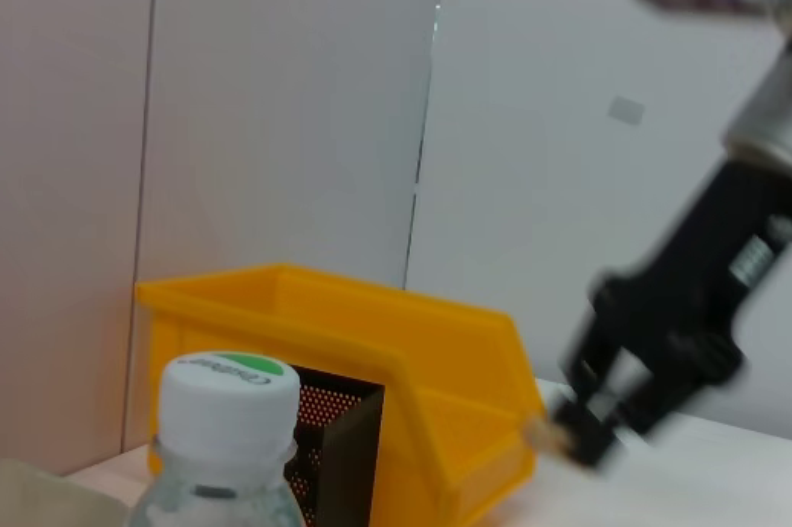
<question>For my lab report, what is the width of the bottle cap seen at (228, 404)?</question>
<answer>3.1 cm</answer>
